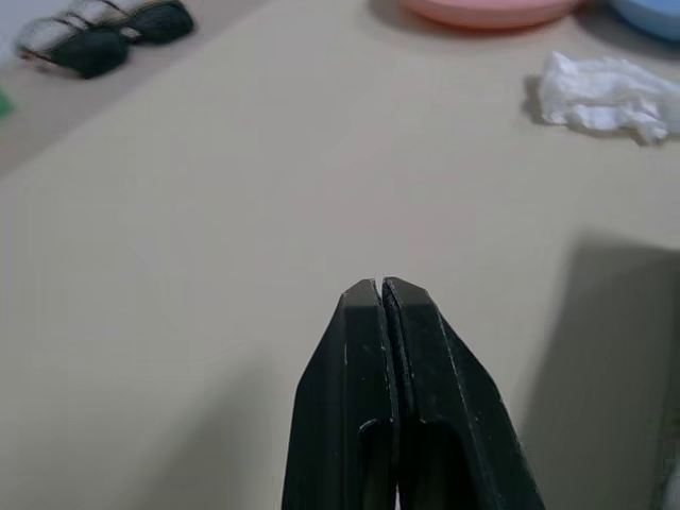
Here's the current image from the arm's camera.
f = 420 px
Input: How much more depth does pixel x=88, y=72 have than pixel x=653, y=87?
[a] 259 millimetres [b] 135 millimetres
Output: [b] 135 millimetres
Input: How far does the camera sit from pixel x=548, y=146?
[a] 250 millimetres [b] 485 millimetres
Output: [a] 250 millimetres
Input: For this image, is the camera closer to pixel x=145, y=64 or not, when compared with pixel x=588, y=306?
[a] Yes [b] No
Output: [b] No
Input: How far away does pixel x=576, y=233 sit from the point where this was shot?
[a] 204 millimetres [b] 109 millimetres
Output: [a] 204 millimetres
